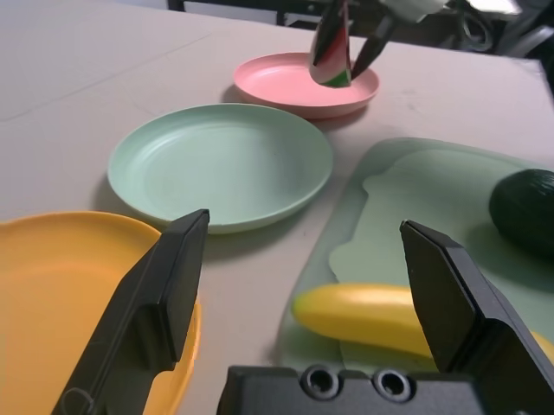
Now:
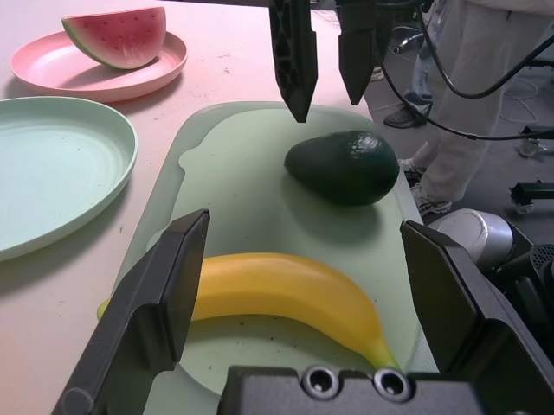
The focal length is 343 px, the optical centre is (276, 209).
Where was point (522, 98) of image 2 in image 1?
out of view
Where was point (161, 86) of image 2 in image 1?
[350, 112]
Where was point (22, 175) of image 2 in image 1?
[230, 167]
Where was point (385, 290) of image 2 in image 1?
out of view
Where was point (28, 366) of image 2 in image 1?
[221, 330]
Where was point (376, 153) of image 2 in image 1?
out of view
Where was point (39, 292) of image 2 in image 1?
[233, 269]
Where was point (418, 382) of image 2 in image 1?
on the gripper
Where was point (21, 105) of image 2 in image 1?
[239, 110]
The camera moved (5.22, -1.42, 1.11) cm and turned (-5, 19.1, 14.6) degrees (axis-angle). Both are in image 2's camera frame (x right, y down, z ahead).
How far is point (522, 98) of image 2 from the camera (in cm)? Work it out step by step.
Same point in image 1: out of view, so can't triangulate
Estimated depth: about 211.1 cm
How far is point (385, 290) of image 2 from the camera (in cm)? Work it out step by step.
Same point in image 1: out of view, so can't triangulate
Estimated depth: about 23.2 cm
